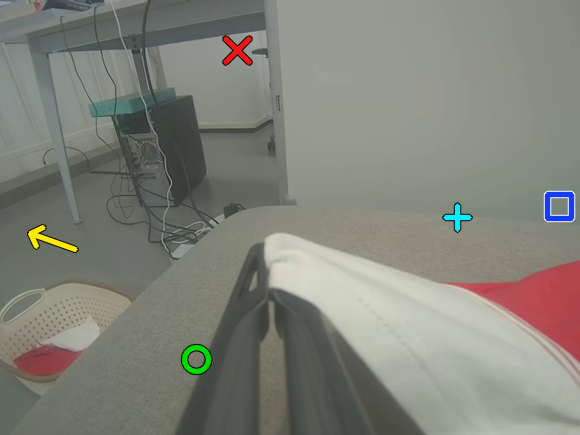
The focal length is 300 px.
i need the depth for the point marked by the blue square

0.638 m

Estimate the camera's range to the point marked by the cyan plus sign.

0.415 m

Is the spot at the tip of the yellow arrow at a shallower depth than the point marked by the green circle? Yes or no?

No

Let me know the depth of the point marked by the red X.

2.731 m

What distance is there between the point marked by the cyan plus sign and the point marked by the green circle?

0.372 m

